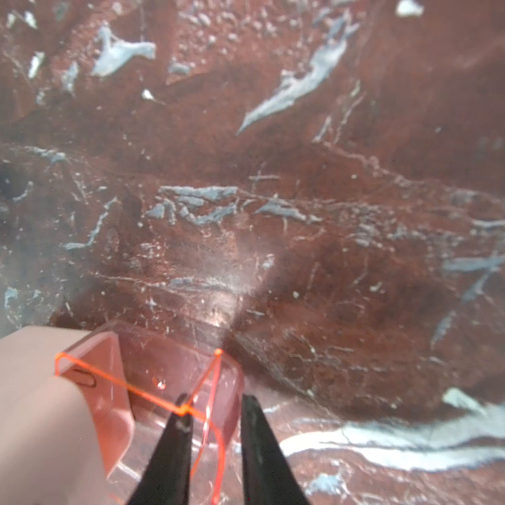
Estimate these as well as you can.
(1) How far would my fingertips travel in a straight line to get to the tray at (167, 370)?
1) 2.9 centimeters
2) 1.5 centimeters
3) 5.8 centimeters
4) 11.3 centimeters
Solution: 1
